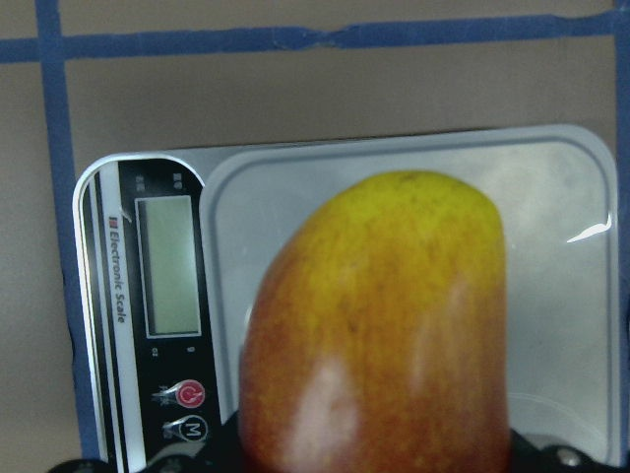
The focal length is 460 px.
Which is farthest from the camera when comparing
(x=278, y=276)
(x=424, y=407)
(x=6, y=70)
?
(x=6, y=70)

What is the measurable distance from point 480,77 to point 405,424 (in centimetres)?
14.4

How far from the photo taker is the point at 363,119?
192 millimetres

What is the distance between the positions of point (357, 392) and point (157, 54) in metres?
0.155

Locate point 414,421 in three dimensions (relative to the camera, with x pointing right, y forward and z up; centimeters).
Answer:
(2.6, 12.2, -5.0)

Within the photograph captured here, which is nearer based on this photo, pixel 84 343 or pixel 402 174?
pixel 402 174

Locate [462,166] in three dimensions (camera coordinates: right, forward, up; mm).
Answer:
(57, 181, 28)

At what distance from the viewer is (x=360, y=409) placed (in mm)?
122

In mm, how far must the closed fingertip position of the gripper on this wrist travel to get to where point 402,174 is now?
82

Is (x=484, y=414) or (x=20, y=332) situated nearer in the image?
(x=484, y=414)

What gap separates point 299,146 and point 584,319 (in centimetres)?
13.8

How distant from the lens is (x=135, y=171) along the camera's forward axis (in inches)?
7.10

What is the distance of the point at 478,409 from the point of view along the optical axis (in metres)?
0.128

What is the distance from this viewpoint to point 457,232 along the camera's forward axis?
0.141 meters

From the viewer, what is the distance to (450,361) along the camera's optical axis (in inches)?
5.12

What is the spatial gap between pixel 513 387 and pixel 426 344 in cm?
8.6

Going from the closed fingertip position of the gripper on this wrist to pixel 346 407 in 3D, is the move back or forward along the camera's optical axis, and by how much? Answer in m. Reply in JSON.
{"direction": "back", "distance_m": 0.039}

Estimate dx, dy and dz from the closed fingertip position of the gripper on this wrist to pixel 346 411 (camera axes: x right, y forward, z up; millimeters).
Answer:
(-4, -39, 12)

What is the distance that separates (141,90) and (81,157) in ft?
0.124

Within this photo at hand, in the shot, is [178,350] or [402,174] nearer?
[402,174]

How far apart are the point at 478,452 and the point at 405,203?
0.069 meters

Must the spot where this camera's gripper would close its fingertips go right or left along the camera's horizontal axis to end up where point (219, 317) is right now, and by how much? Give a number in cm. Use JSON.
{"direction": "left", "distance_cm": 5.3}

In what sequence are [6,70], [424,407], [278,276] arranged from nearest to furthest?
[424,407], [278,276], [6,70]

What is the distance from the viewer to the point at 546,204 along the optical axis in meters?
0.184

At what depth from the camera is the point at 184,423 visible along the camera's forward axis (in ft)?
0.629

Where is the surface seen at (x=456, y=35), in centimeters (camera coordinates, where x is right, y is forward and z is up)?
(5.7, 19.1, 8.4)

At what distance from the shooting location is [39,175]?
7.52 inches
